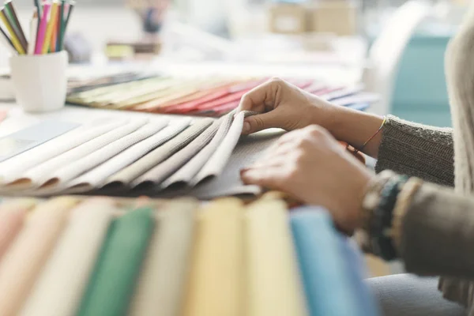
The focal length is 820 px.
(1) Is the gold bracelet at (x=403, y=208) at less than 2 m from the camera?
Solution: Yes.
(2) Is it the case that the knitted sweater sleeve at (x=417, y=151) is closer to the camera than the colored pencil at (x=33, y=32)?
Solution: Yes.
(3) What's the z-distance of the white ceramic cup from the camera in metres? A rough figure will do.
Solution: Approx. 1.4 m.
